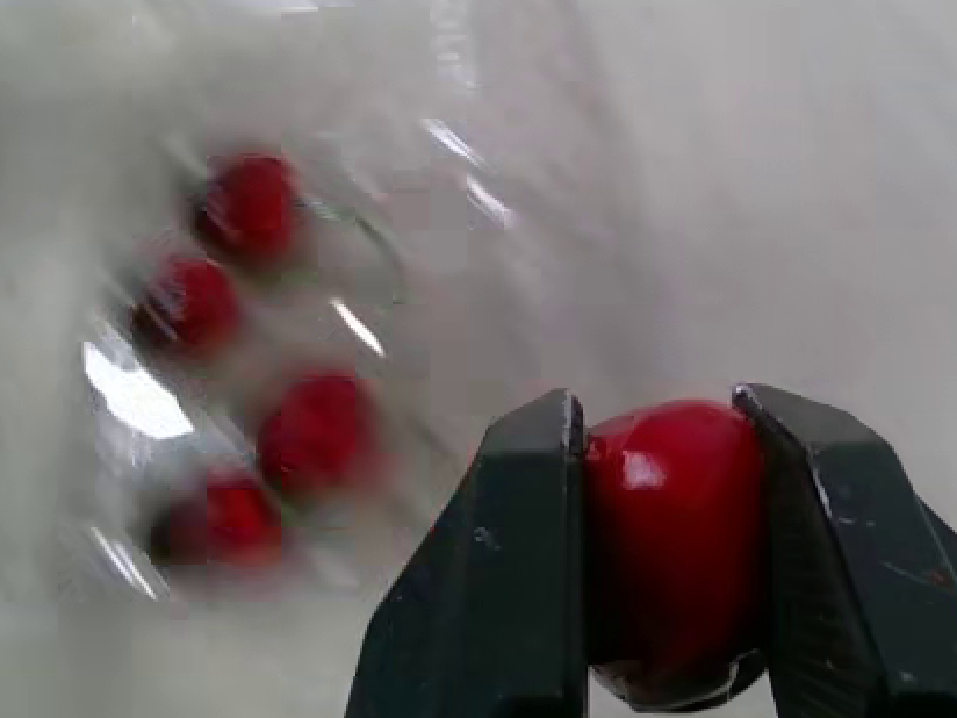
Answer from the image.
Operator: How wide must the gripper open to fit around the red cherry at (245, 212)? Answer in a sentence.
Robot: The span of the red cherry at (245, 212) from edge to edge is 1.0 inches.
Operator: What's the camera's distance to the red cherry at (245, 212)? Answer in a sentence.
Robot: Relative to the camera, the red cherry at (245, 212) sits at a depth of 9.2 inches.
